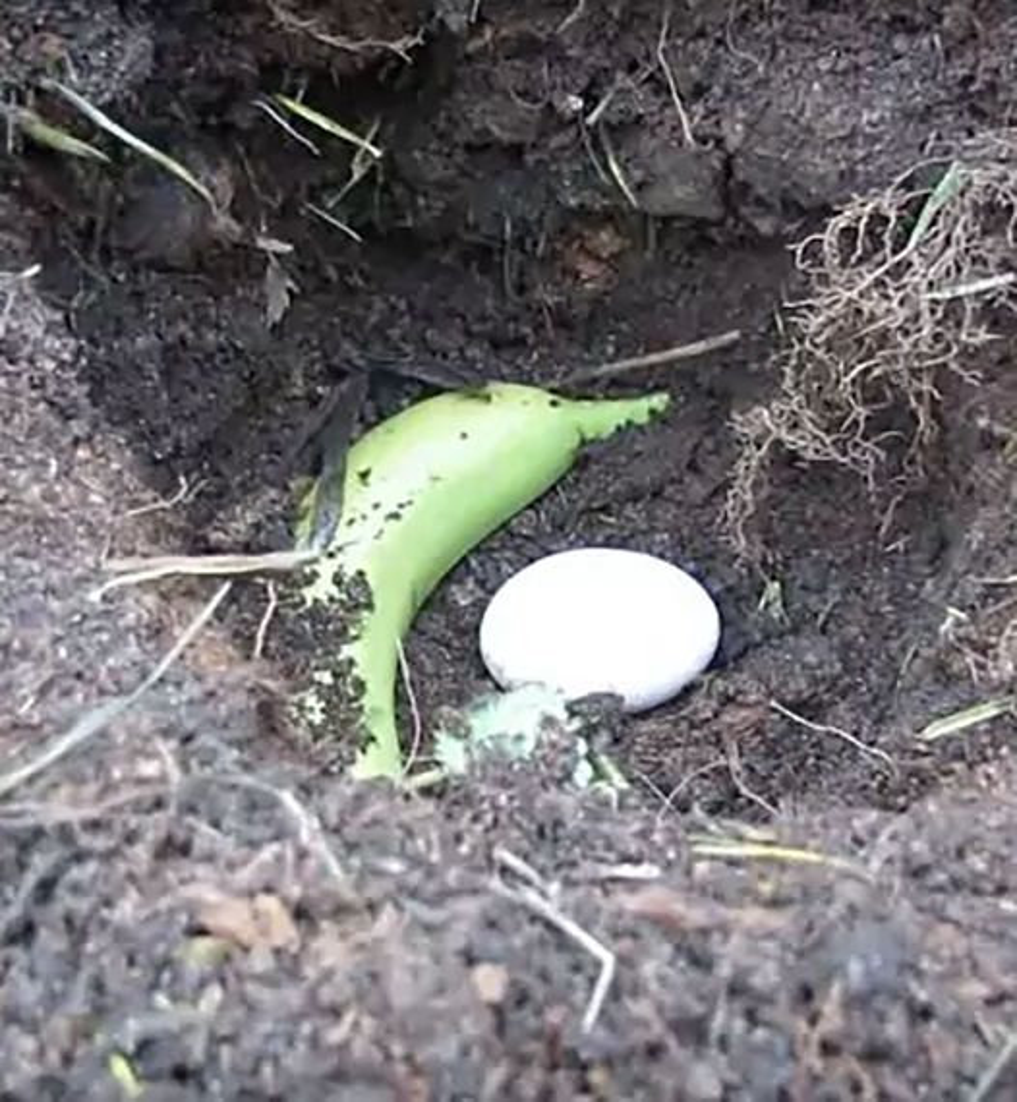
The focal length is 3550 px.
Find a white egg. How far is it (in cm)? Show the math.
Pixel: (600, 627)
Edges: (480, 625), (720, 629)
Span in pixels = sqrt((720 - 480)^2 + (629 - 625)^2) = 240 px
Physical span ≈ 5.7 cm
Depth = focal length * physical span / span in pixels = 3550 * 5.7 / 240 = 84.3 cm
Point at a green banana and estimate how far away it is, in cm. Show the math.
Pixel: (439, 519)
Edges: (308, 716), (536, 387)
Span in pixels = sqrt((536 - 308)^2 + (716 - 387)^2) = 400 px
Physical span ≈ 10.3 cm
Depth = focal length * physical span / span in pixels = 3550 * 10.3 / 400 = 91.4 cm
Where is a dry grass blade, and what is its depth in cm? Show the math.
Pixel: (202, 567)
Edges: (93, 590), (318, 555)
Span in pixels = sqrt((318 - 93)^2 + (590 - 555)^2) = 228 px
Physical span ≈ 5.0 cm
Depth = focal length * physical span / span in pixels = 3550 * 5.0 / 228 = 77.9 cm
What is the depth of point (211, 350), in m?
0.908
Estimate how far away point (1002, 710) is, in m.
0.797
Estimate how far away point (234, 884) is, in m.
0.672
